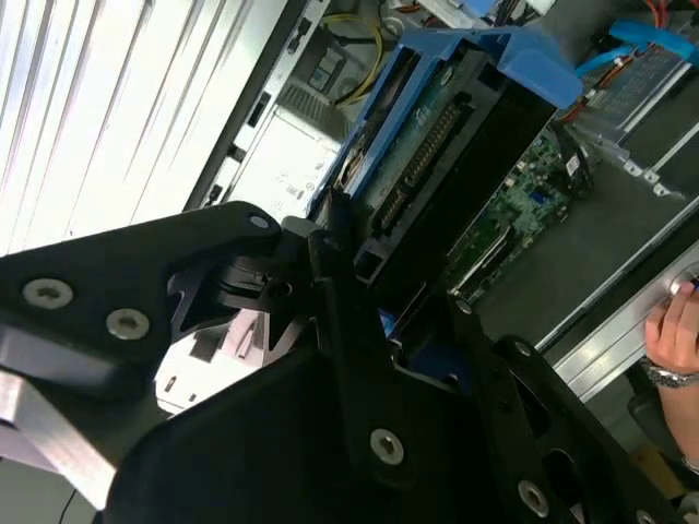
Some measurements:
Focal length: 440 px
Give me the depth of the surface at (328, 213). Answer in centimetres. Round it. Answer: 15 centimetres
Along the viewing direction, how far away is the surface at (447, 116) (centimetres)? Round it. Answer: 12 centimetres
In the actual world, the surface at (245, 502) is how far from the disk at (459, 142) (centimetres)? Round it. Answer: 10 centimetres
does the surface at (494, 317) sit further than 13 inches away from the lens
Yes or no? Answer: yes
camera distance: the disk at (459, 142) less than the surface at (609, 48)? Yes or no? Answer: yes
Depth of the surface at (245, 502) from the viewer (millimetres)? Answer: 55 millimetres
